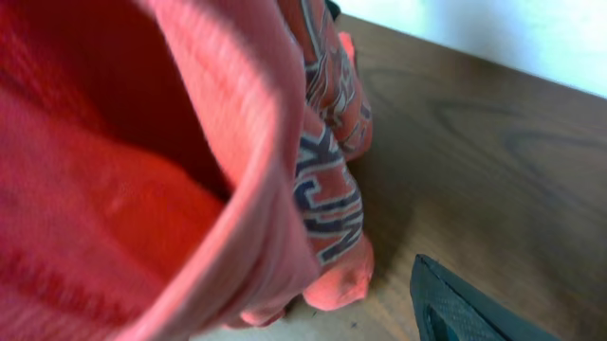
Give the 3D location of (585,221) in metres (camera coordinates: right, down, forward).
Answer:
(0.266, 0.049, 0.284)

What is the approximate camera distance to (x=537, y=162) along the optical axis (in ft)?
1.06

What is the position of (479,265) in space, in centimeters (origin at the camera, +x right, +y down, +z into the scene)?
(16.7, 9.0, 28.5)

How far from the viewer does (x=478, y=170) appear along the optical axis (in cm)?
33.4

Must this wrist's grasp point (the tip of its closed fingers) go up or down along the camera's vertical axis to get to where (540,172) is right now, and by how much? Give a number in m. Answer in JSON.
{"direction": "up", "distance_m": 0.031}

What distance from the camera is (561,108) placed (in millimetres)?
350

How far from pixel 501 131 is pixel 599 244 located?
0.14m

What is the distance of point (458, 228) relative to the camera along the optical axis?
307 mm

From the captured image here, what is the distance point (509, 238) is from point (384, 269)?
12.2 cm

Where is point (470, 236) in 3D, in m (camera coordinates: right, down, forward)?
(0.167, 0.066, 0.300)

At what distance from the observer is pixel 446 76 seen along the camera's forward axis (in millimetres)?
414

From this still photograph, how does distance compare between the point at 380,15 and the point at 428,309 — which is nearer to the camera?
the point at 428,309

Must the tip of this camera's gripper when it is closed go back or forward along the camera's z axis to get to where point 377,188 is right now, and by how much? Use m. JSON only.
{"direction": "forward", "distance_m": 0.255}

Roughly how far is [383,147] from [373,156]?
1.8 cm

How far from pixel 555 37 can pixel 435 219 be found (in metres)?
0.24

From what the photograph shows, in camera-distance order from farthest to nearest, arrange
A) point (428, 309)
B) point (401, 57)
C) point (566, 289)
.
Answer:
point (401, 57) > point (566, 289) > point (428, 309)

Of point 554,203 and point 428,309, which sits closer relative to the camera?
point 428,309

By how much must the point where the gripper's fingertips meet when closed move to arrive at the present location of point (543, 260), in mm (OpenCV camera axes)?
(220, 48, 181)

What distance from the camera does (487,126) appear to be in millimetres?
360

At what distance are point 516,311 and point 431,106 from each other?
24.3 cm

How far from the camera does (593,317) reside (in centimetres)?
24.7

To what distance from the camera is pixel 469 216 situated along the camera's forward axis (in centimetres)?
31.0

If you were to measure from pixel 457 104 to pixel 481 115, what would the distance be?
31 millimetres

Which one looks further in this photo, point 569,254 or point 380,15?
point 380,15

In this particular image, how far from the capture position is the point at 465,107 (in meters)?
0.38

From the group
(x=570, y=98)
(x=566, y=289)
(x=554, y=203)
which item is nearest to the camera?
(x=566, y=289)

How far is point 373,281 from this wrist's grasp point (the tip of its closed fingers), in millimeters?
229
